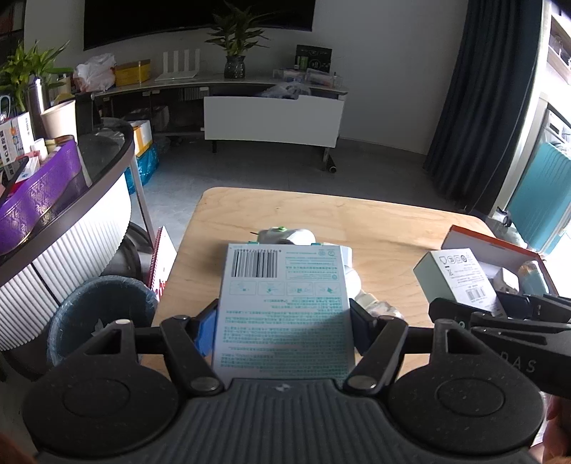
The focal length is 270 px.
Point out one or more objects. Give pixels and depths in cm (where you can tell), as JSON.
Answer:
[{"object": "wooden table", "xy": [375, 221], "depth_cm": 41.4}, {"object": "teal suitcase", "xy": [542, 200]}, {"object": "teal-and-white carton", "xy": [286, 303], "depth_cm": 13.1}, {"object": "lined bin", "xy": [100, 314], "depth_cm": 42.3}, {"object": "purple tray", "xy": [36, 200]}]

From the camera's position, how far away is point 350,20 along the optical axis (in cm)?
102.1

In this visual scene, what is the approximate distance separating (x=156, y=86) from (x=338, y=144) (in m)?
1.113

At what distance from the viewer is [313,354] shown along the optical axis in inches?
4.57

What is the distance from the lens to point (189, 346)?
7.9 cm

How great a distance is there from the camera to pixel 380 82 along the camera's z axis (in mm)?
1269

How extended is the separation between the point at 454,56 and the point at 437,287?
1715 millimetres

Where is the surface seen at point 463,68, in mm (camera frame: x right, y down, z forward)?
(989, -986, 999)

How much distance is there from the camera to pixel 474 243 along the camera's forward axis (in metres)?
0.352

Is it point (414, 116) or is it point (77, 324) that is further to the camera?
point (414, 116)

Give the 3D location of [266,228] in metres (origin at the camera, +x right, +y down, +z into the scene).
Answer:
(-0.027, -0.023, 0.373)

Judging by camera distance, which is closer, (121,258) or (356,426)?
(356,426)

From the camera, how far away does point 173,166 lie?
1.241 metres

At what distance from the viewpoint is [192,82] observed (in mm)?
1030

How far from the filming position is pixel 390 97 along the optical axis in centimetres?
133.0

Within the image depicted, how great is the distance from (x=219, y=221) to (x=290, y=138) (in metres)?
0.861

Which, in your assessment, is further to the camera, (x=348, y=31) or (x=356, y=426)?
(x=348, y=31)

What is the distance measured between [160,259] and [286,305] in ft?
1.767
